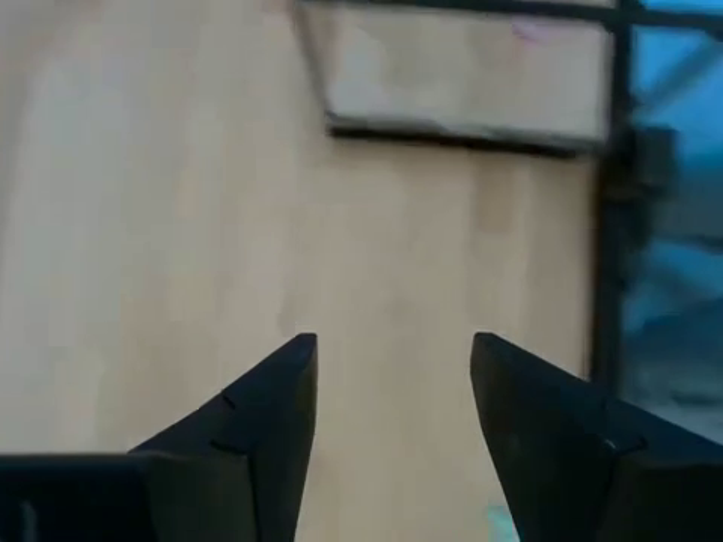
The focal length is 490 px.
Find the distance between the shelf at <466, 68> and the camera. 356 mm
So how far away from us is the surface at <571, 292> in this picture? 385 mm
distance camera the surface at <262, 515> 72 mm
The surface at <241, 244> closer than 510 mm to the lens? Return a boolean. true
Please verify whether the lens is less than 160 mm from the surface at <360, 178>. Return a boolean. false
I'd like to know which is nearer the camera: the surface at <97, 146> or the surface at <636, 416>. the surface at <636, 416>
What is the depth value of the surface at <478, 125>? 352 mm
